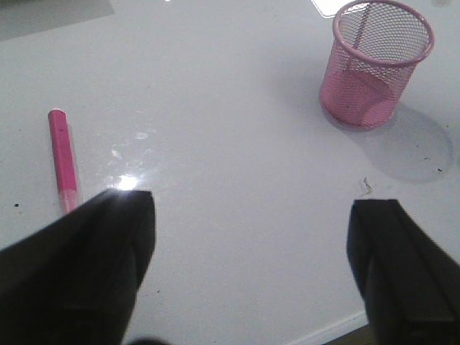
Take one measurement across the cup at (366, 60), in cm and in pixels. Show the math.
True size ~ 12.3 cm
Opposite edges: (333, 117), (400, 3)
Size in the image = sqrt((400 - 333)**2 + (117 - 3)**2) = 132 px
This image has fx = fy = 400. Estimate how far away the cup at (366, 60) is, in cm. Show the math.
Distance from the camera = focal length * true size / size in the image = 400 * 12.3 / 132 = 37.3 cm
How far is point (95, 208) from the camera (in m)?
0.097
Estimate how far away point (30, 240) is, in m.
0.082
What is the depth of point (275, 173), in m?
0.379
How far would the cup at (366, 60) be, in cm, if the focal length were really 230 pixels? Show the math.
Distance from the camera = focal length * true size / size in the image = 230 * 12.3 / 132 = 21.4 cm
